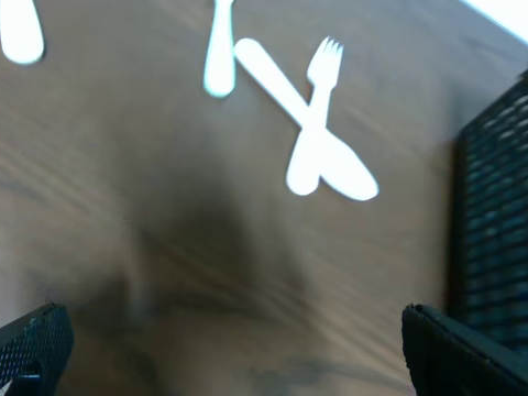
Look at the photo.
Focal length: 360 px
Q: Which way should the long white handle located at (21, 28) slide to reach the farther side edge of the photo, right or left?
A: right
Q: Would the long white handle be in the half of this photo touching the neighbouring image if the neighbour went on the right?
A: no
